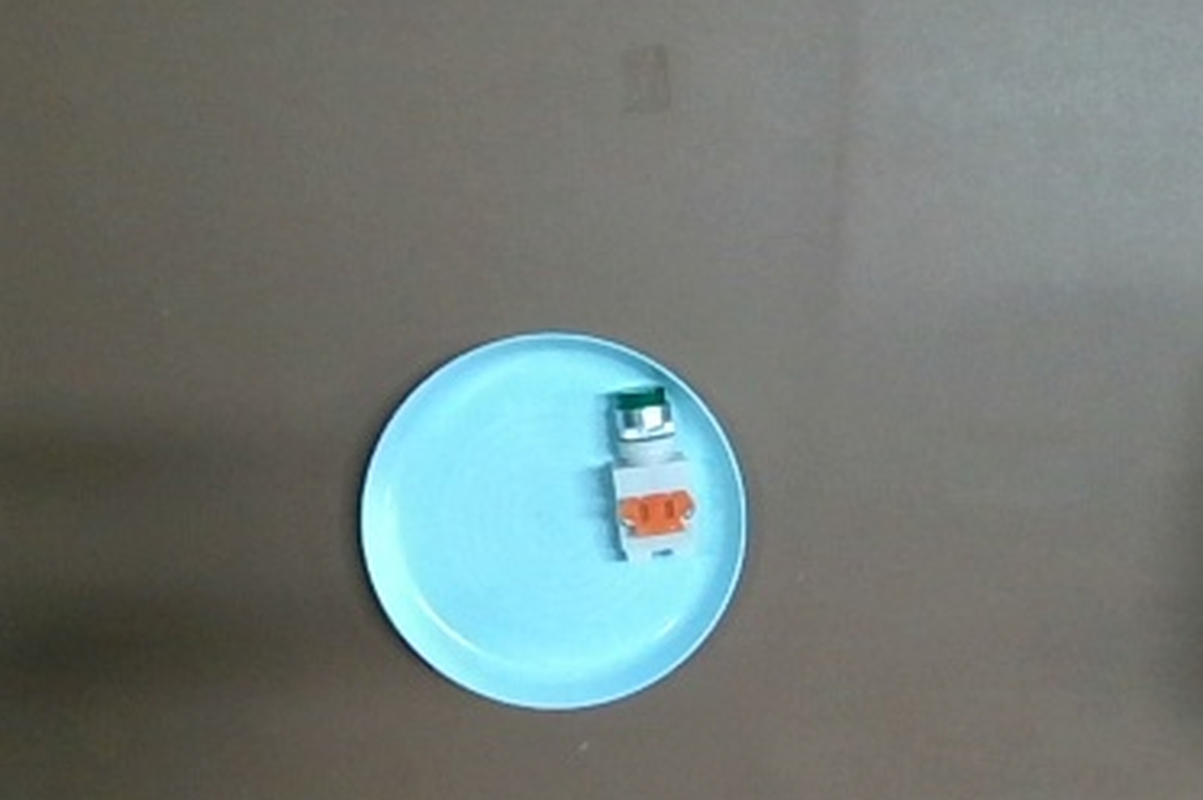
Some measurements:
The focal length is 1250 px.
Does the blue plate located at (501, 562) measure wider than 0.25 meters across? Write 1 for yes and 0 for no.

0

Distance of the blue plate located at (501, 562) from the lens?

0.619 meters

